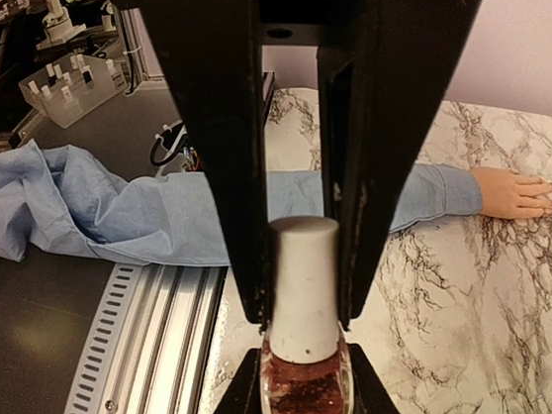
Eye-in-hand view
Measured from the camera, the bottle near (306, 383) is 6.6cm away.
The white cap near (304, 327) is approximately 1.3cm in width.
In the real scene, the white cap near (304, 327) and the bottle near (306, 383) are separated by 1.4cm, point to point.
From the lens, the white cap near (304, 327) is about 6.6cm away.
